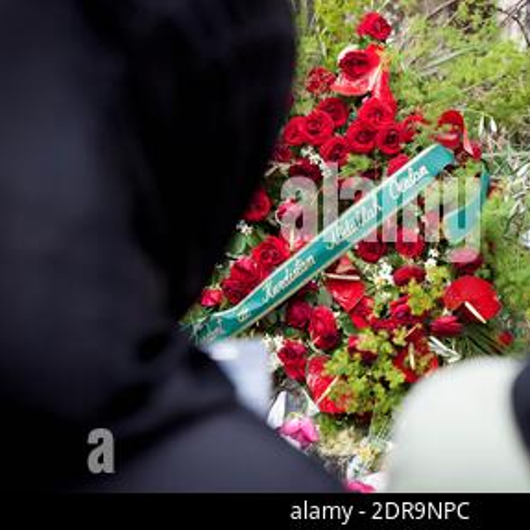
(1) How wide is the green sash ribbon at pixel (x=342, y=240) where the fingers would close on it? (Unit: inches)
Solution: About 2.3in across.
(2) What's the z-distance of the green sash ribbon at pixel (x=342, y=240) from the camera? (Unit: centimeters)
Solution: Looks like 266.3cm.
